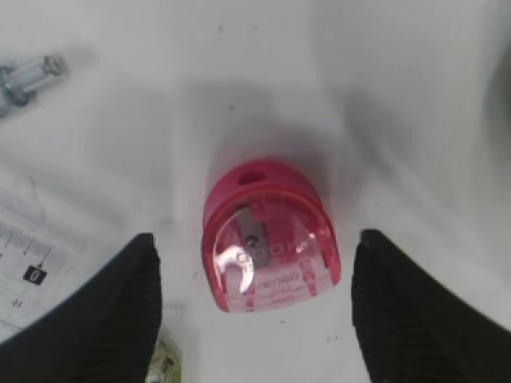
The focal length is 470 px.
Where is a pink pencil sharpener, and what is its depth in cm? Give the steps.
Pixel: (269, 242)
Edge pixels: (248, 164), (283, 305)
Apparent size = √((283 − 248)² + (305 − 164)²) = 145 px
True size ≈ 4.1 cm
Depth = focal length × true size ÷ apparent size = 470 × 4.1 ÷ 145 = 13.3 cm
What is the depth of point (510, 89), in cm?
13.2
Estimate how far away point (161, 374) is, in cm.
14.7
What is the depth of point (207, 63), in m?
0.123
